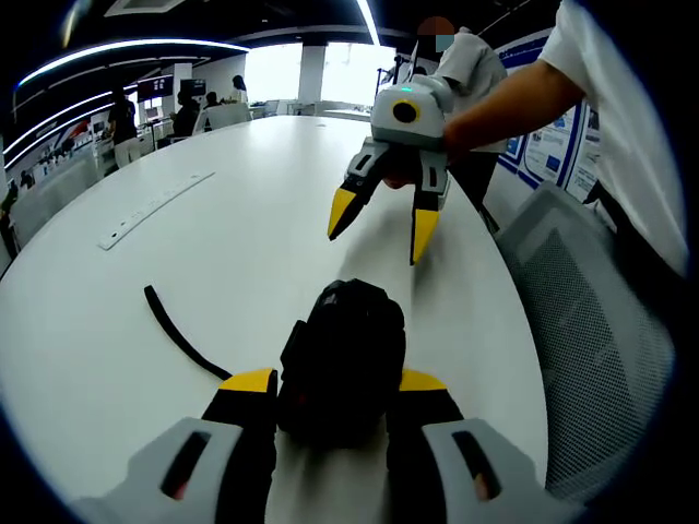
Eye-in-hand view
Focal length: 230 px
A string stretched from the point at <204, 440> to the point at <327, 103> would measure 588.5 centimeters.
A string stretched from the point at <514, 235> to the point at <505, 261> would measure 5.0 centimeters.
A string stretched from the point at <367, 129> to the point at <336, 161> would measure 84.1 centimeters.
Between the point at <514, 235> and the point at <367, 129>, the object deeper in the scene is the point at <367, 129>.
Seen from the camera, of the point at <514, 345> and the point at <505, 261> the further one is the point at <505, 261>.
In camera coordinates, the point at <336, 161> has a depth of 54.9 centimeters.
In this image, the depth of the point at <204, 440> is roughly 4.7 centimeters.
